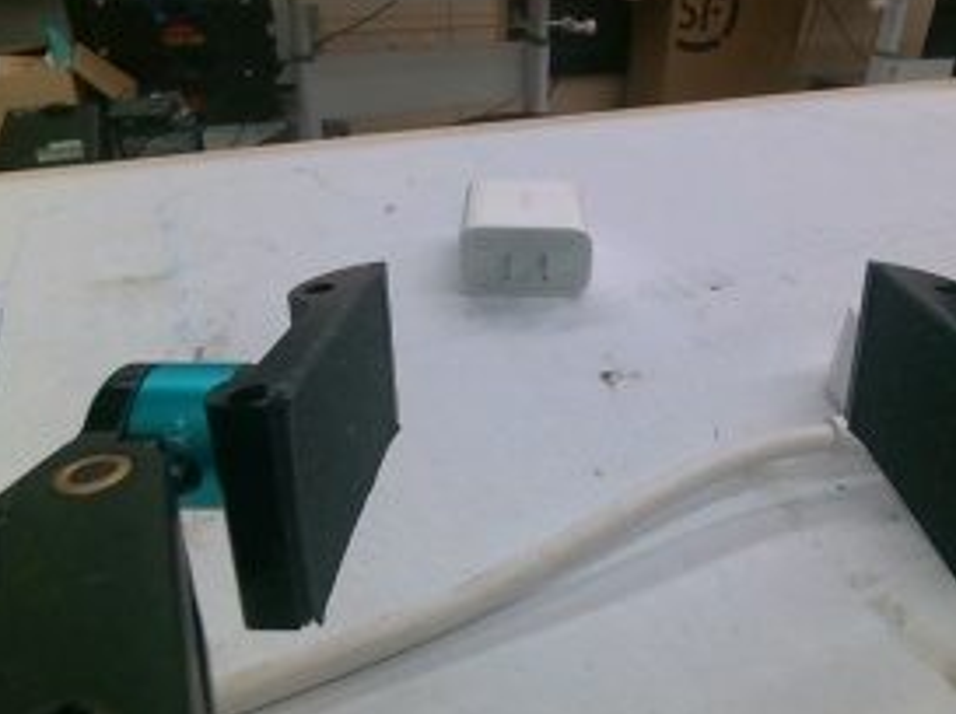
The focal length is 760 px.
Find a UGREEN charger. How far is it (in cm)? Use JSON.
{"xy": [523, 239], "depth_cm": 26.6}
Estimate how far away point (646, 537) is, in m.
0.181
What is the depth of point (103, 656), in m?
0.048
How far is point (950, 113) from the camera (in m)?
0.536
